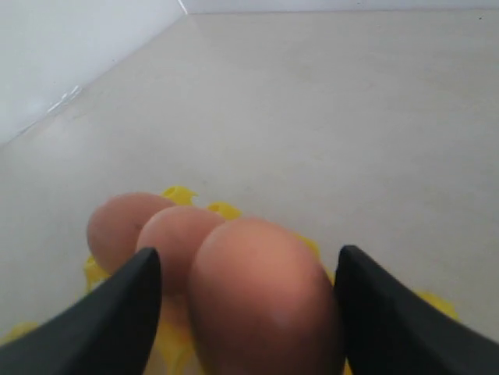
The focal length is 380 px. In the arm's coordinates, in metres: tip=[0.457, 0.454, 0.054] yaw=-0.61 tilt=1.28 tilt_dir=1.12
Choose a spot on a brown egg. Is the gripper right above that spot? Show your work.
Brown egg: pixel (265, 296)
Going straight down, the gripper lands at: (246, 272)
Offset right in the image ≈ 0.012 m
Offset up in the image ≈ -0.021 m
Image right, in the arm's axes = (cos(yaw), sin(yaw)) = (cos(-0.61), sin(-0.61)) = (0.820, -0.573)
Image up, in the arm's axes = (-sin(yaw), cos(yaw)) = (0.573, 0.820)
Move = offset right · image right + offset up · image up = 0.012 · (0.820, -0.573) + (-0.021) · (0.573, 0.820) = (-0.002, -0.024) m
Target = tip + move = (0.457, 0.454) + (-0.002, -0.024) = (0.455, 0.430) m
Distance to move = √((-0.002)² + (-0.024)²) = 0.024 m
Lined up (within 0.02 m)? 0.024 ≥ 0.02, so no
